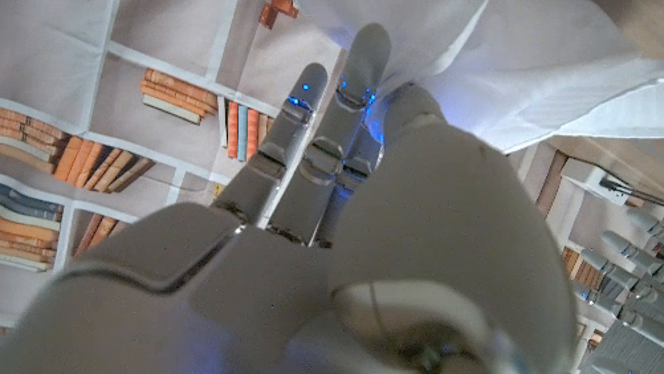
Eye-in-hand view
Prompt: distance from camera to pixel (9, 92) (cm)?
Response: about 50.1 cm

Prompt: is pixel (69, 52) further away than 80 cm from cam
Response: no

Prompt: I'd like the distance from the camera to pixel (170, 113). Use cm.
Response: about 53.7 cm

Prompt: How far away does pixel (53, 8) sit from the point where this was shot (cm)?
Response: about 47.1 cm

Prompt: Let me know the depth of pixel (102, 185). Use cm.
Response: about 56.2 cm

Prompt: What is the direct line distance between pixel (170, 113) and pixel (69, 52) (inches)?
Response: about 7.0 in

